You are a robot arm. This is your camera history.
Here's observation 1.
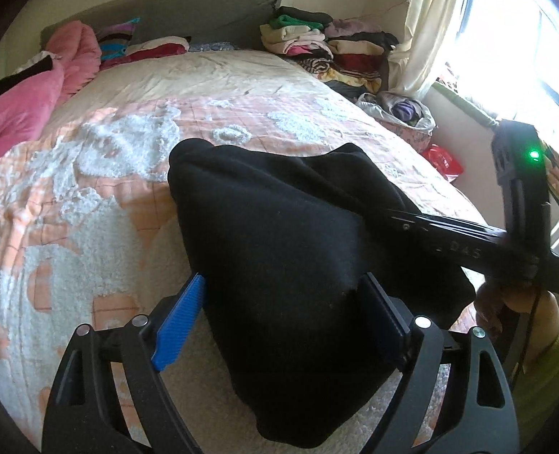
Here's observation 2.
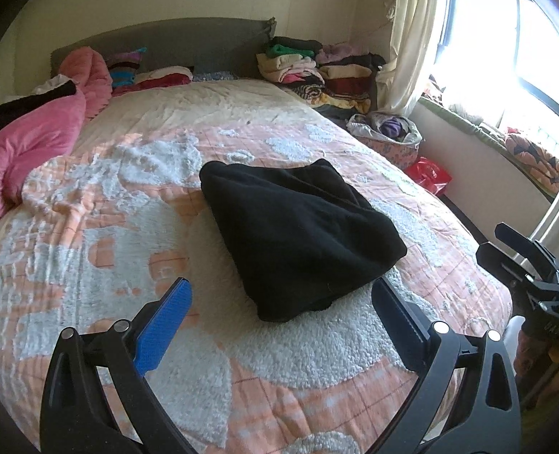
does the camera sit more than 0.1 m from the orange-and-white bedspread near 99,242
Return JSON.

{"value": true}

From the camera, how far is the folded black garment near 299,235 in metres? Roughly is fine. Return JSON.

{"value_m": 0.21}

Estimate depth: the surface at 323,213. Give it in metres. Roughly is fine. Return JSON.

{"value_m": 0.25}

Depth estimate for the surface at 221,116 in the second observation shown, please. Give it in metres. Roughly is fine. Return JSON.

{"value_m": 0.69}

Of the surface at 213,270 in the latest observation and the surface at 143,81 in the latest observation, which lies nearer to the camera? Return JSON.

{"value": "surface at 213,270 in the latest observation"}

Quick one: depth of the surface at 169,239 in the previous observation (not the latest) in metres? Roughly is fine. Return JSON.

{"value_m": 0.18}

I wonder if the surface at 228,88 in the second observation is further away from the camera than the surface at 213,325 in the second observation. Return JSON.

{"value": true}

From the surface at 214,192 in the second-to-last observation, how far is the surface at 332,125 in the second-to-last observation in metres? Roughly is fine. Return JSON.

{"value_m": 0.36}

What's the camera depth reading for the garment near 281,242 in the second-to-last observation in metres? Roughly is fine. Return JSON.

{"value_m": 0.13}

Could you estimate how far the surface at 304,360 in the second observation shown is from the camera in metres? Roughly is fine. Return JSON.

{"value_m": 0.18}

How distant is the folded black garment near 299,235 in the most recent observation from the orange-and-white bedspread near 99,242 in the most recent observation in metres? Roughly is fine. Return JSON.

{"value_m": 0.27}

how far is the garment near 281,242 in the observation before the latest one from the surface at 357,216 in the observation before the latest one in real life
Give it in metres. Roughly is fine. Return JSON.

{"value_m": 0.08}

